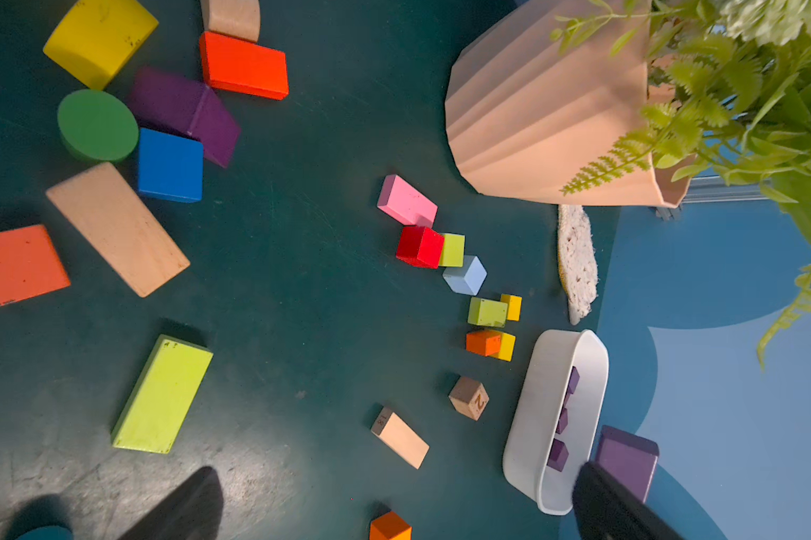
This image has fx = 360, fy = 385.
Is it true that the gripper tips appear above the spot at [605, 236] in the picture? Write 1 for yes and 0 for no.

0.

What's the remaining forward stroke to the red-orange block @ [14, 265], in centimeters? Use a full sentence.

Moving straight along its axis, the tool tip reaches the level of the red-orange block @ [14, 265] after 8.5cm.

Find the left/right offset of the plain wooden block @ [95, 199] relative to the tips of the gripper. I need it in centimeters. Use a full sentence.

To line the gripper up with the plain wooden block @ [95, 199], it needs to move 14.3cm left.

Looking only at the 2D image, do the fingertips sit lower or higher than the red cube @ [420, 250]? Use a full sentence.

The fingertips are lower in the 2D image.

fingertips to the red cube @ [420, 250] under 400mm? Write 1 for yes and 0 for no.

1

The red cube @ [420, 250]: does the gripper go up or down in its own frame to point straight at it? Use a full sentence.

In the gripper's frame, the vertical direction toward the red cube @ [420, 250] is down.

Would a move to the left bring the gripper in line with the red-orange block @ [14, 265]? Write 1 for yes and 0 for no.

1

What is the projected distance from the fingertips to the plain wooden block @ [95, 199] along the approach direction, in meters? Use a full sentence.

Ignoring sideways offset, the plain wooden block @ [95, 199] is ahead of the fingertips along the tool axis by 0.103m.

